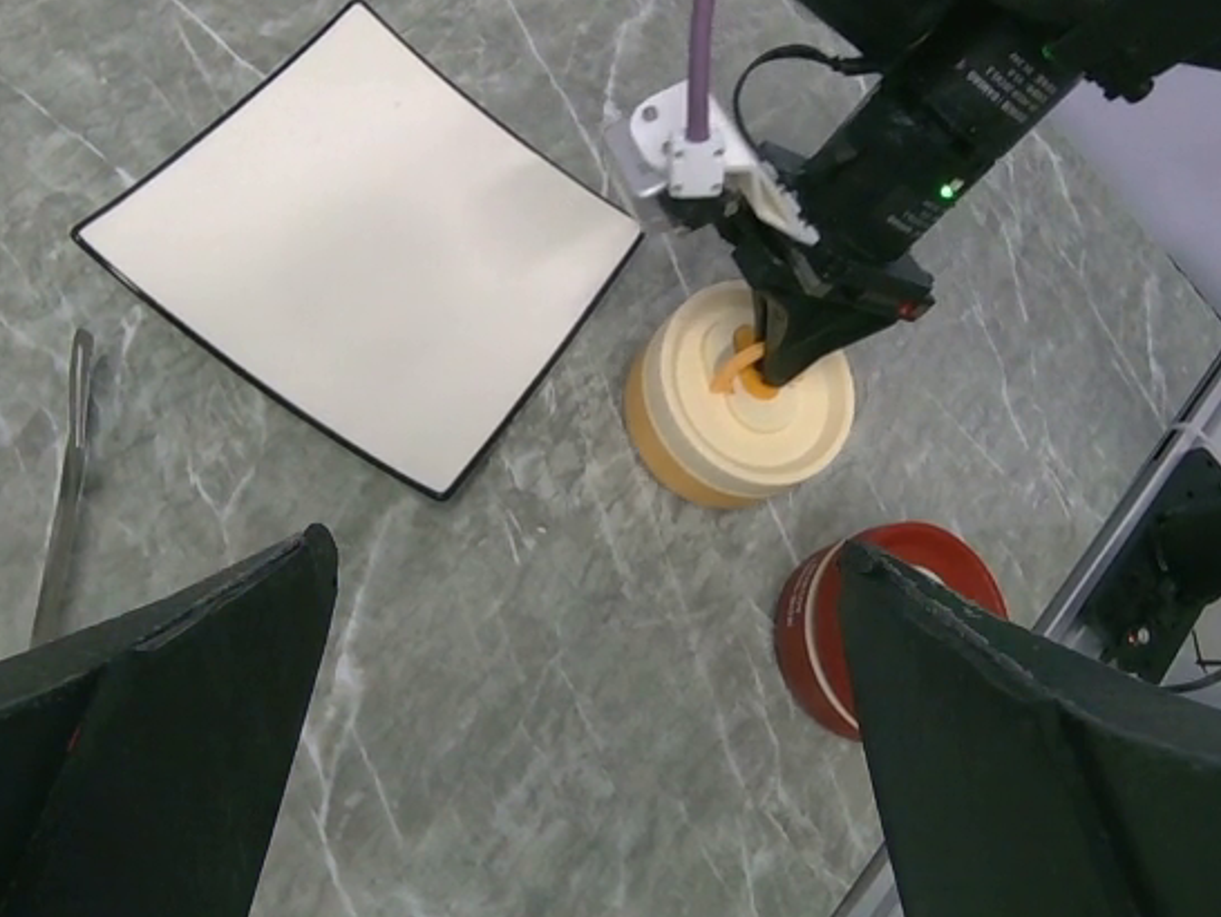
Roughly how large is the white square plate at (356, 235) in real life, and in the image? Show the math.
True size ≈ 21.5 cm
Opposite edges: (217, 122), (538, 379)
Size in the image = √((538 − 217)² + (379 − 122)²) = 411 px
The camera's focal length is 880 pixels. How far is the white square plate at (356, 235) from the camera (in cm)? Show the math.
Depth = focal length × true size ÷ size in the image = 880 × 21.5 ÷ 411 = 46.0 cm
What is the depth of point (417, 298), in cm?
46.5
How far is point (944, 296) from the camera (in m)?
0.63
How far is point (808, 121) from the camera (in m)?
0.63
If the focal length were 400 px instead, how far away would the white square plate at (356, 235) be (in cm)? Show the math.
Depth = focal length × true size ÷ size in the image = 400 × 21.5 ÷ 411 = 20.9 cm
